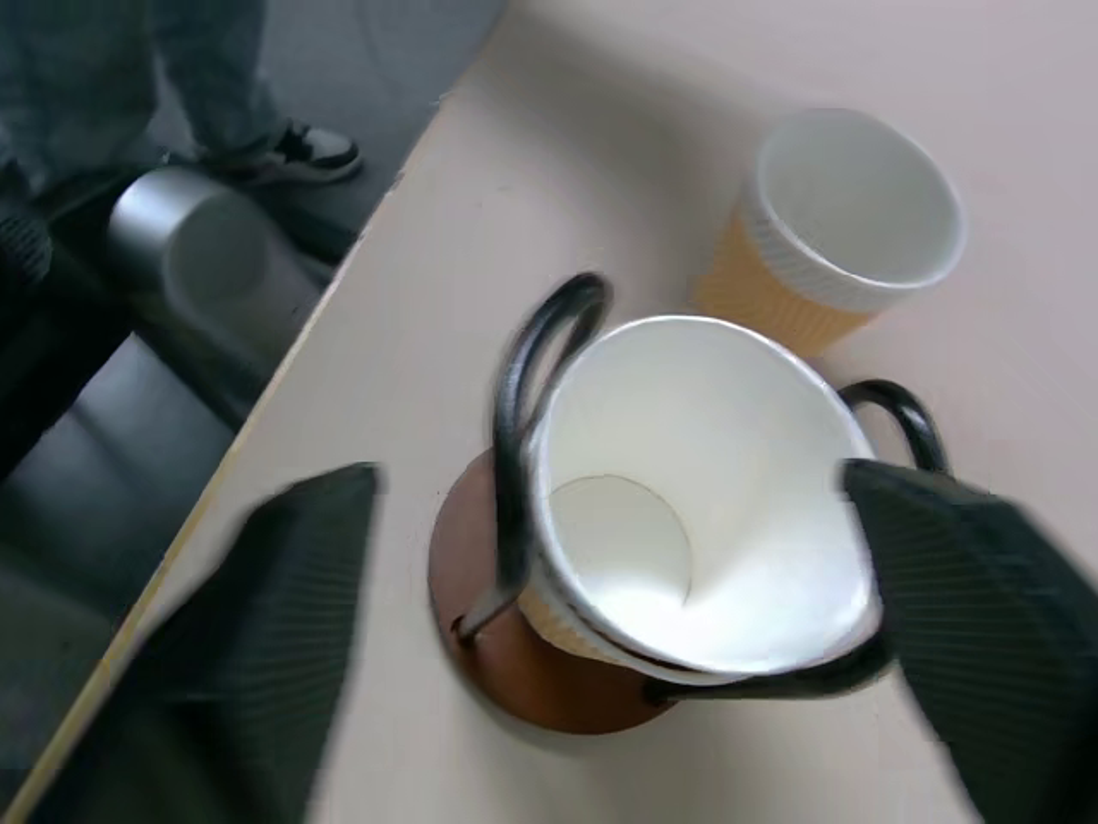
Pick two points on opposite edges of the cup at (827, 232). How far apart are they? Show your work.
Real size ≈ 6.5 cm
Edges: (743, 195), (937, 282)
Apparent size = √((937 − 743)² + (282 − 195)²) = 213 px
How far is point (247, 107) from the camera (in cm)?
107.8
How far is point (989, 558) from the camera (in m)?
0.070
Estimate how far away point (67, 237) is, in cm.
36.4
